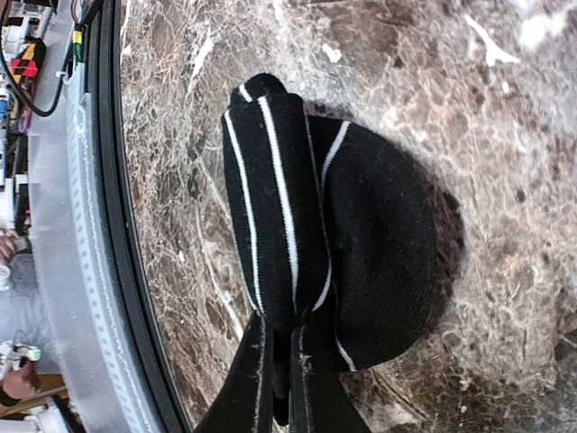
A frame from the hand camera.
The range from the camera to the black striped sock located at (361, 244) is 8 centimeters.
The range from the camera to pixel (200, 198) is 12 centimeters.
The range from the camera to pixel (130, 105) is 16 centimeters.
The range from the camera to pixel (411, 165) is 7 centimeters.
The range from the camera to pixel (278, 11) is 9 centimeters.
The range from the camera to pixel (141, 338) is 17 centimeters.
